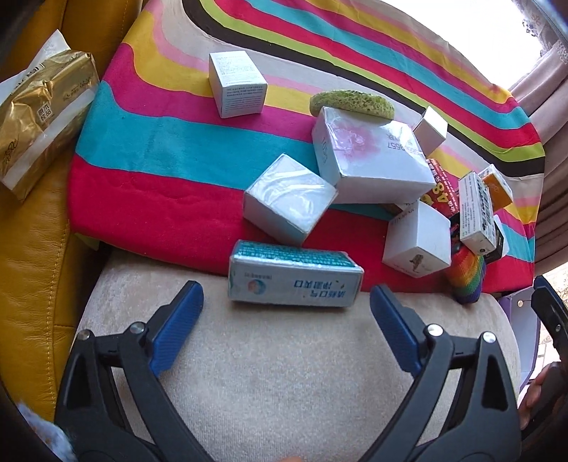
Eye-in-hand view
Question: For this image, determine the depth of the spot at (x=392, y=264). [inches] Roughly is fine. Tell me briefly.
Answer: Close to 6 inches.

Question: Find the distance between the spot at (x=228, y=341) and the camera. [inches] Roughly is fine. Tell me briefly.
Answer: Looks like 4 inches.

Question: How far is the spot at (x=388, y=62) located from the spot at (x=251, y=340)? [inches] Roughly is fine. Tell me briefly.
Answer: Roughly 21 inches in a straight line.

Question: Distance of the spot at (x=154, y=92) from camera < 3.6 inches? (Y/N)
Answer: N

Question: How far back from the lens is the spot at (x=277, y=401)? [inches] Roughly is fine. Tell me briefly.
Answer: 3 inches.

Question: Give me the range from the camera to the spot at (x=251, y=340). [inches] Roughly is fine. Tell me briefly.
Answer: Approximately 4 inches.

